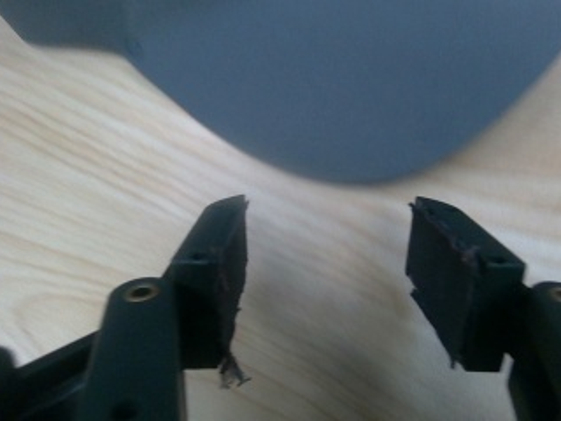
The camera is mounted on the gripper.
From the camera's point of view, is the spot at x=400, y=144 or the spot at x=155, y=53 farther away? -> Of the spot at x=155, y=53 and the spot at x=400, y=144, the one farther from the camera is the spot at x=155, y=53.
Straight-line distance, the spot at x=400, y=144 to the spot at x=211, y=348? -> The segment joining the spot at x=400, y=144 and the spot at x=211, y=348 has a length of 8.8cm.
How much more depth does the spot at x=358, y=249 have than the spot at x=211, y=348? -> Behind the spot at x=211, y=348, at a greater camera distance, sits the spot at x=358, y=249, by 4.6cm.
